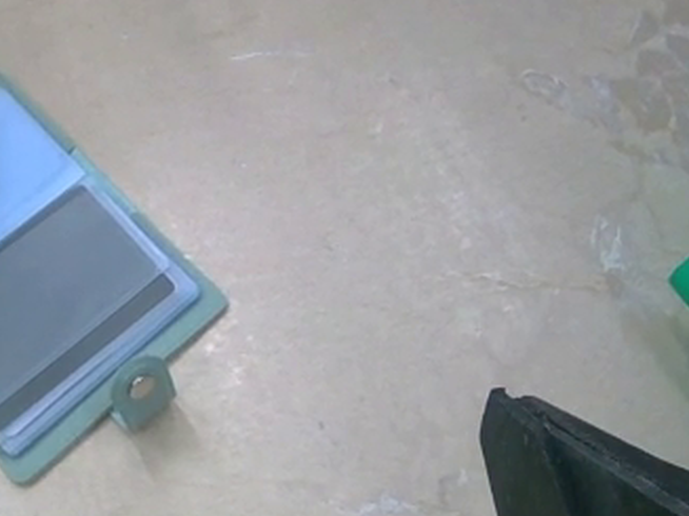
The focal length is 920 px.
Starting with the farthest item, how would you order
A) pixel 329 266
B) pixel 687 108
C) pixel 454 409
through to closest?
pixel 687 108 → pixel 329 266 → pixel 454 409

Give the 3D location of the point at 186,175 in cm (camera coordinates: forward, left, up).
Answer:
(38.5, 6.8, 3.5)

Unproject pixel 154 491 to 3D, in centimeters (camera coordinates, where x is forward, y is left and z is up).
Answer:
(32.9, 6.9, -8.4)

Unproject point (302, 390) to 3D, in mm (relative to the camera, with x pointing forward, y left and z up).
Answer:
(344, 17, -49)

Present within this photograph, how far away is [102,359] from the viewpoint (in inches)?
13.31

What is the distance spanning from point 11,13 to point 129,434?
0.22 m

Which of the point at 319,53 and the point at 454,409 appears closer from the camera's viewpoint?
the point at 454,409

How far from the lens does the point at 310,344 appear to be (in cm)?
35.3

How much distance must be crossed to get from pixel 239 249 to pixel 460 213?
90 millimetres

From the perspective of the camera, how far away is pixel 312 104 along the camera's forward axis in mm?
400

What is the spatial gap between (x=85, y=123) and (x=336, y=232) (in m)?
0.12

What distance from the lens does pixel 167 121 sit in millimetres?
397

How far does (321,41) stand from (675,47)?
154mm

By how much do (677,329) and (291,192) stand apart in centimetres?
15.6

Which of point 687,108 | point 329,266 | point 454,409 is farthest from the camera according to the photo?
point 687,108

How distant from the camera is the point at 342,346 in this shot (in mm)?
352

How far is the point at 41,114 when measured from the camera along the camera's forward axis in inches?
15.67

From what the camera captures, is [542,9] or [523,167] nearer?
[523,167]

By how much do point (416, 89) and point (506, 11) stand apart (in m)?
0.06

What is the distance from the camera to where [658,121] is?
39.4 centimetres

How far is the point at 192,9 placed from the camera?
1.395 feet

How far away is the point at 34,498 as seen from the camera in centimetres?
32.8

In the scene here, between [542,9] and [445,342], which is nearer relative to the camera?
[445,342]
